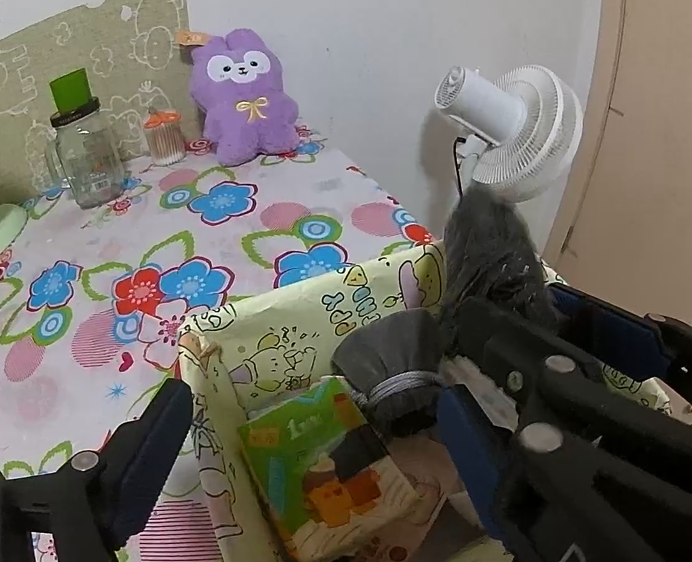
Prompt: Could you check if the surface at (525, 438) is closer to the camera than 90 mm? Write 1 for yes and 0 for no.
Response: 1

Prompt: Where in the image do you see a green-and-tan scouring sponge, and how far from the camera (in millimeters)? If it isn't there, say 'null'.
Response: null

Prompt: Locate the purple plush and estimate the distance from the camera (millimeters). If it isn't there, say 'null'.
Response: (244, 98), 463 mm

